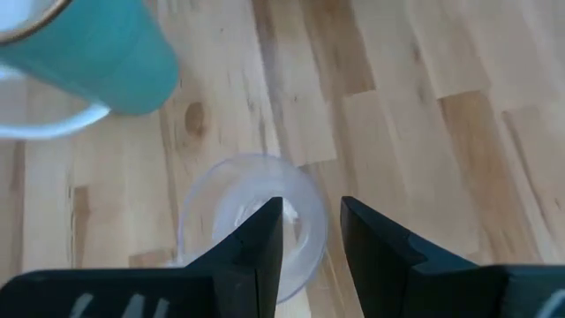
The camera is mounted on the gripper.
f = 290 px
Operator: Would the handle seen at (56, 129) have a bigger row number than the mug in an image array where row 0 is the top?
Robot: yes
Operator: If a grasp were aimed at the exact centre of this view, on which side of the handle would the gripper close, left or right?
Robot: right
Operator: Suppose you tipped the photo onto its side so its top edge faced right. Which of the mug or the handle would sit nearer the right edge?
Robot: the mug
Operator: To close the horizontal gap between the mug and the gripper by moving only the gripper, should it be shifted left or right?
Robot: left
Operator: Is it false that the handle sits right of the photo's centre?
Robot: yes
